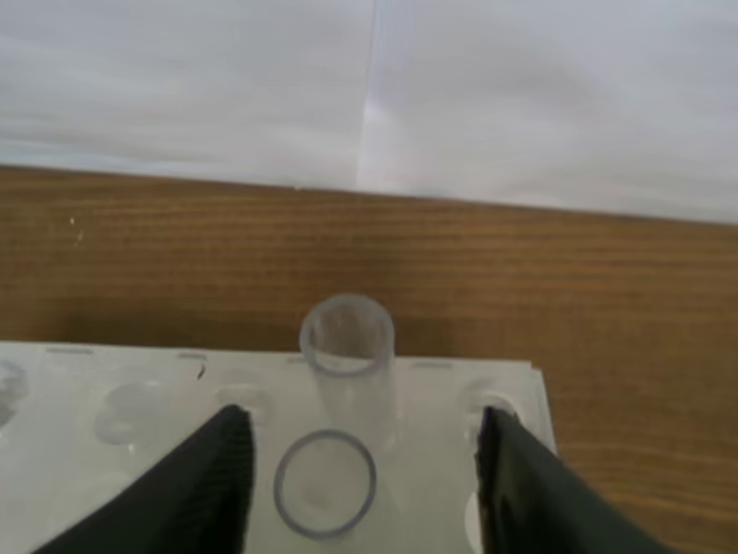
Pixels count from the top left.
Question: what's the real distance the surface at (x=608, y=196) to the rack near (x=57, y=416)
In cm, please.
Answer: 27.6 centimetres

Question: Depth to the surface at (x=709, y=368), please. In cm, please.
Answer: 24.2 centimetres

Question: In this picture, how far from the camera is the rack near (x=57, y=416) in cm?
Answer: 12.0 centimetres

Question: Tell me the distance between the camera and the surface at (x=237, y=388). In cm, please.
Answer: 12.6 centimetres

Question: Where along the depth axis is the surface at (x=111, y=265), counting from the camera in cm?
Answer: 25.1 centimetres

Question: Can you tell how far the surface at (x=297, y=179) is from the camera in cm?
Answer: 28.3 centimetres

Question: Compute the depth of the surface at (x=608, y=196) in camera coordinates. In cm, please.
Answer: 28.3 centimetres

